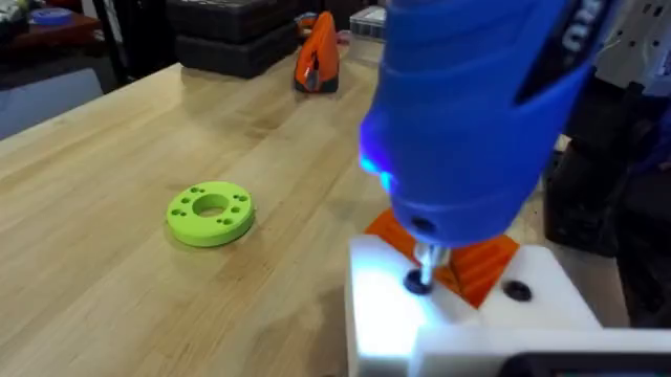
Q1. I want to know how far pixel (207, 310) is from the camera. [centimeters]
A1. Approximately 32.8 cm.

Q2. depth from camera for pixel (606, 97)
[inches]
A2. That's 14.3 in.

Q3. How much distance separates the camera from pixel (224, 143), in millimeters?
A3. Around 544 mm.

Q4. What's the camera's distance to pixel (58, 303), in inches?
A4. Pixel (58, 303) sits about 12.9 in away.

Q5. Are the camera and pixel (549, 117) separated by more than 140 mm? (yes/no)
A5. No.

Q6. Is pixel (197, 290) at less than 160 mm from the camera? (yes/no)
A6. No.

